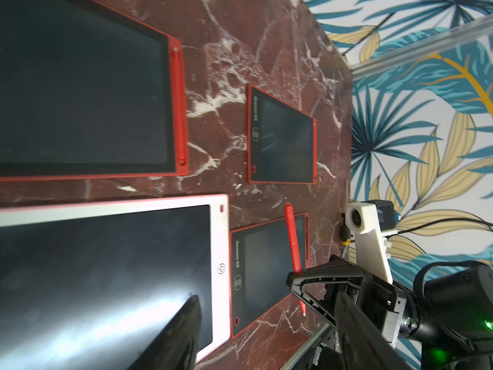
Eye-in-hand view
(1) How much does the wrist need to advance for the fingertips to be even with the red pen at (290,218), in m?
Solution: 0.126
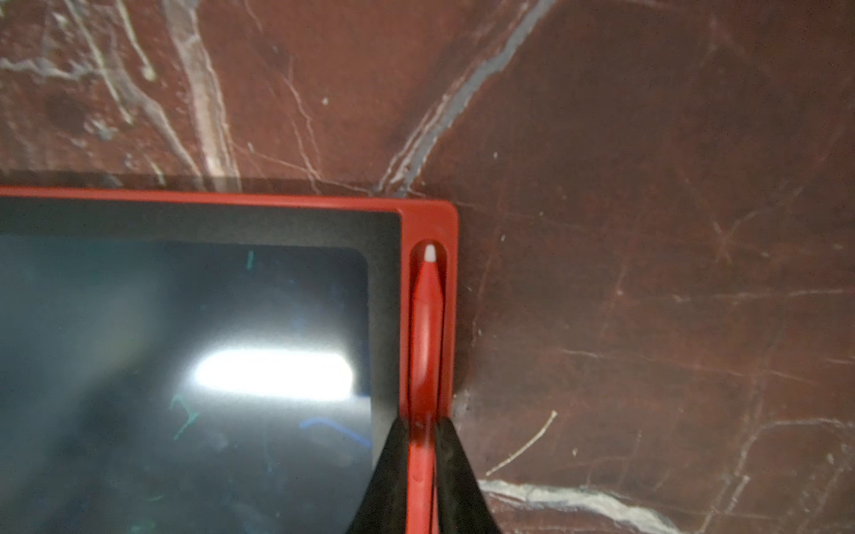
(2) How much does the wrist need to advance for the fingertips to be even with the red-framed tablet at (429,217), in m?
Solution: 0.014
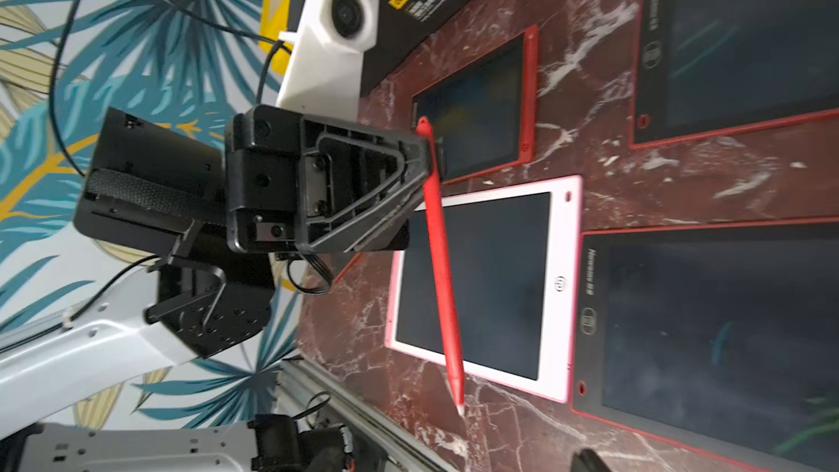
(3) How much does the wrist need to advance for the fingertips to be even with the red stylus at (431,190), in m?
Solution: 0.093
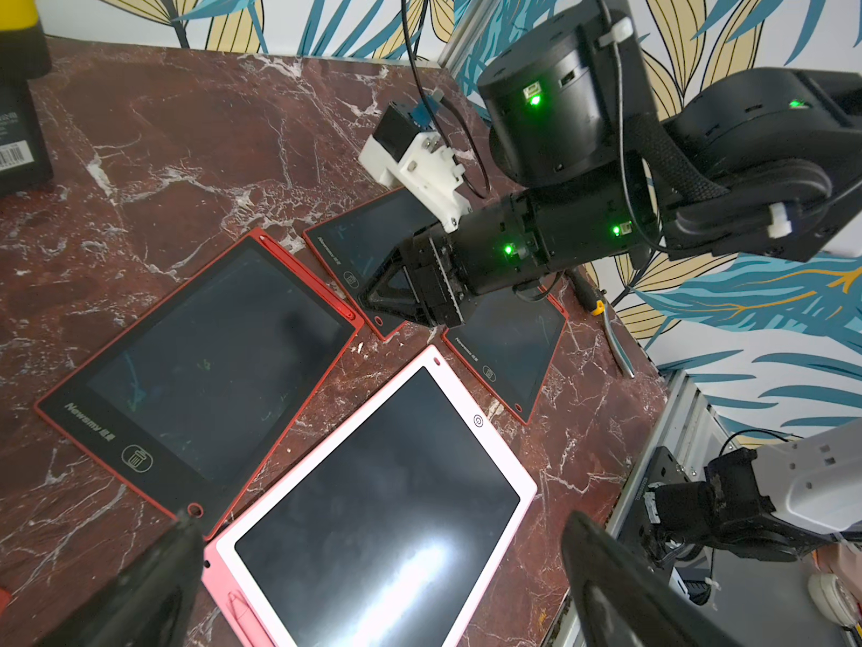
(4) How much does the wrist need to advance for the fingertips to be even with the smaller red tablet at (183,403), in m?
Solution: 0.159
